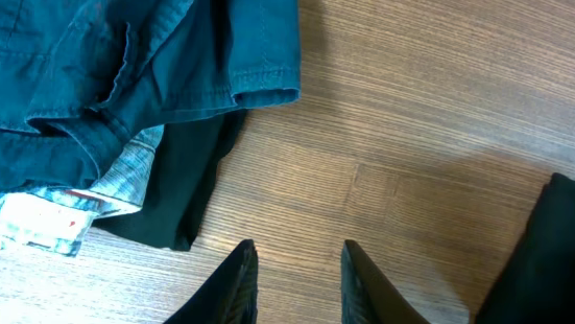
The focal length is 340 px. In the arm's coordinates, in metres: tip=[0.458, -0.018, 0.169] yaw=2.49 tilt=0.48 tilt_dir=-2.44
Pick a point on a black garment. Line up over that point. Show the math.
Black garment: at (567, 280)
Where the gripper would land: (276, 180)
Offset right in the image ≈ 0.264 m
Offset up in the image ≈ -0.092 m
Image right, in the arm's axes = (cos(yaw), sin(yaw)) = (cos(2.49), sin(2.49)) = (-0.795, 0.606)
Image up, in the arm's axes = (-sin(yaw), cos(yaw)) = (-0.606, -0.795)
Move = offset right × image right + offset up × image up = 0.264 × (-0.795, 0.606) + (-0.092) × (-0.606, -0.795) = (-0.154, 0.233) m
Goal = tip + move = (0.458, -0.018) + (-0.154, 0.233) = (0.304, 0.215) m
Length of the move = √((-0.154)² + 0.233²) = 0.279 m
Lined up before the move (within 0.02 m)? 0.279 ≥ 0.02, so no
